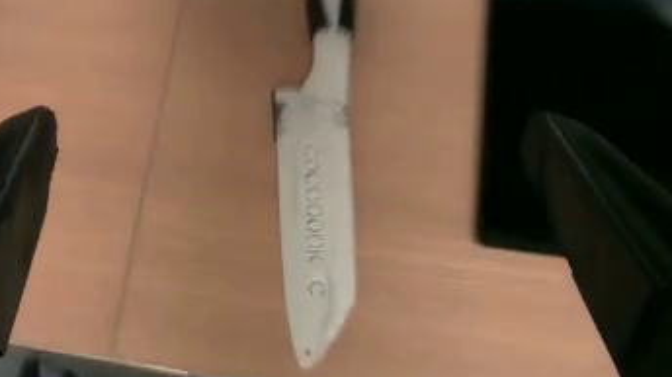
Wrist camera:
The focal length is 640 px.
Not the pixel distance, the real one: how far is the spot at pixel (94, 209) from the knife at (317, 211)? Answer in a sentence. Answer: A string stretched from the spot at pixel (94, 209) to the knife at (317, 211) would measure 135 millimetres.
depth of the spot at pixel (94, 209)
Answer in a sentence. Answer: Along the camera's viewing axis, the spot at pixel (94, 209) is 376 millimetres out.
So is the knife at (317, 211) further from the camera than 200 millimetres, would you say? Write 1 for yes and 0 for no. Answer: 1
